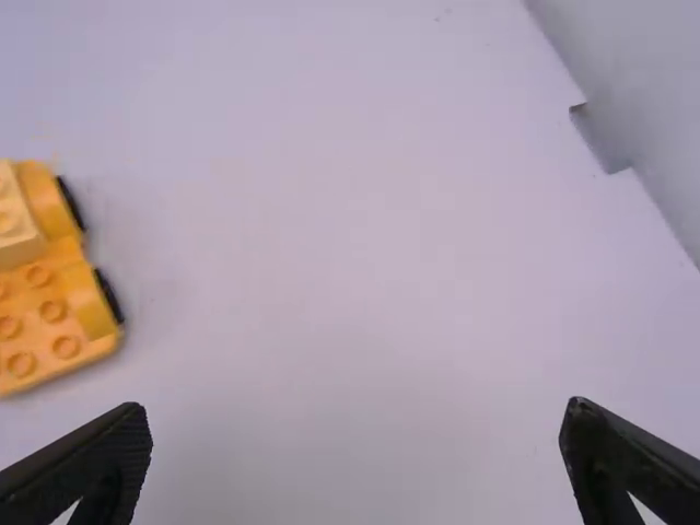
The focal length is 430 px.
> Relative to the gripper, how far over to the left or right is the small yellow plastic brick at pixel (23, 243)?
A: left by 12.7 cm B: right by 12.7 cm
A: left by 12.7 cm
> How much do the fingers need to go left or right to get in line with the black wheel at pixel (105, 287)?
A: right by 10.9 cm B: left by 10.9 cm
B: left by 10.9 cm
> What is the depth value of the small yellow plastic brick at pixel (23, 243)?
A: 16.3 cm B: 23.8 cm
A: 16.3 cm
